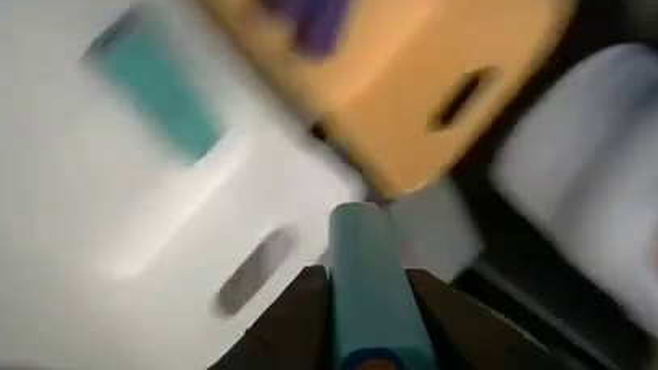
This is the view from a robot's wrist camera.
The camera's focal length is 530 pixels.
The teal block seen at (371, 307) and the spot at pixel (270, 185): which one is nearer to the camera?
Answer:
teal block seen at (371, 307)
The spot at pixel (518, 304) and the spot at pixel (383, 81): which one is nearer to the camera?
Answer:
spot at pixel (383, 81)
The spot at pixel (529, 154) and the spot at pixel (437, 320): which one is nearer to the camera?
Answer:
spot at pixel (437, 320)
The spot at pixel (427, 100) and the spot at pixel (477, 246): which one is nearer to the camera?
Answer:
spot at pixel (427, 100)
